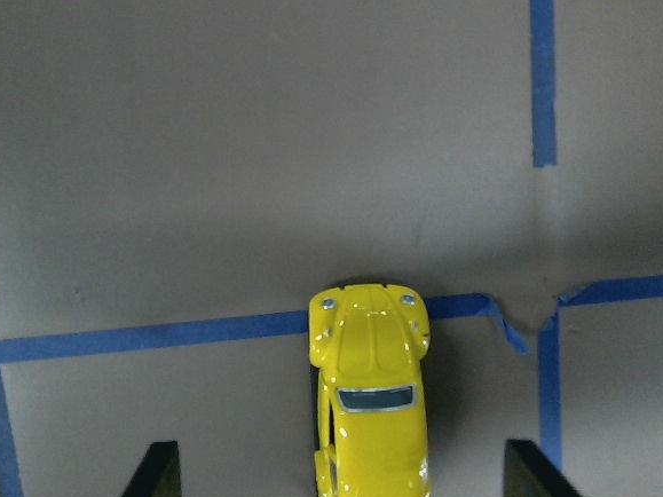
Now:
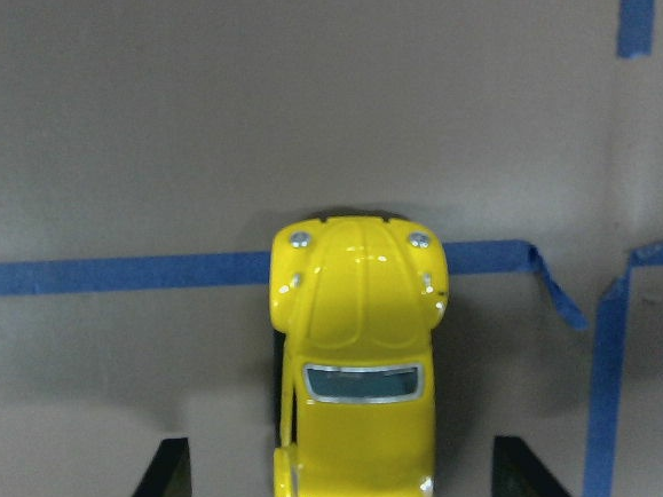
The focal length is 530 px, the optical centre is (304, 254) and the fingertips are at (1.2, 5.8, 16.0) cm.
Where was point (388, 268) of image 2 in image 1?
[388, 319]
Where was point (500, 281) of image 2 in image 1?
[468, 322]
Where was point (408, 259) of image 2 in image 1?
[401, 312]
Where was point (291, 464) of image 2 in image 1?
[330, 460]
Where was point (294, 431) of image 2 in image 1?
[332, 435]
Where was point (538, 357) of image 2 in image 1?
[498, 375]
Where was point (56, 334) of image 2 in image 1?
[155, 378]
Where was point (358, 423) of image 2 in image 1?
[375, 425]
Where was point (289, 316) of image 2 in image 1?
[323, 356]
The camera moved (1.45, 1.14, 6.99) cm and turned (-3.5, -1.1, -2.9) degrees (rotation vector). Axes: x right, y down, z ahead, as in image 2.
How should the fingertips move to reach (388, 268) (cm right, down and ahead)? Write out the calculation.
Match in image 1: (388, 319)
Lens distortion: small
Without the rotation = (388, 319) rotated by (3.5, 1.1, 2.9) degrees = (395, 291)
Disparity in y = 291 − 268 = 23 px
Pixels from centre = 291 − 254 = 37 px
Depth = (focal length × move down − pixels from centre × move ahead) ÷ disparity = (530 × 1.14 − 37 × 6.99) ÷ 23 = (604.2 − 258.63) ÷ 23 = 345.57 ÷ 23 = 15.0 cm
Right of the camera = (x − centre x) × depth ÷ focal length = (388 − 304) × 15.0 ÷ 530 = 2.4 cm
Down from the camera = (y − centre y) × depth ÷ focal length = (268 − 254) × 15.0 ÷ 530 = 0.4 cm
From the fingertips = (right, down, depth) − fingertips = (2.4, 0.4, 15.0) − (1.2, 5.8, 16.0) = (1.2, -5.4, -1.0) cm
Would the fingertips close on that exact spot? no
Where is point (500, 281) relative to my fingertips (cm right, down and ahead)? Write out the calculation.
Match in image 1: (468, 322)
Lens distortion: small
Without the rotation = (468, 322) rotated by (3.5, 1.1, 2.9) degrees = (475, 298)
Disparity in x = 475 − 500 = -25 px
Pixels from centre = 475 − 304 = 171 px
Depth = (focal length × move right − pixels from centre × move ahead) ÷ disparity = (530 × 1.45 − 171 × 6.99) ÷ (-25) = (768.5 − 1195.29) ÷ (-25) = -426.79 ÷ (-25) = 17.1 cm
Right of the camera = (x − centre x) × depth ÷ focal length = (500 − 304) × 17.1 ÷ 530 = 6.3 cm
Down from the camera = (y − centre y) × depth ÷ focal length = (281 − 254) × 17.1 ÷ 530 = 0.9 cm
From the fingertips = (right, down, depth) − fingertips = (6.3, 0.9, 17.1) − (1.2, 5.8, 16.0) = (5.1, -4.9, 1.1) cm
Would the fingertips close on that exact spot? no
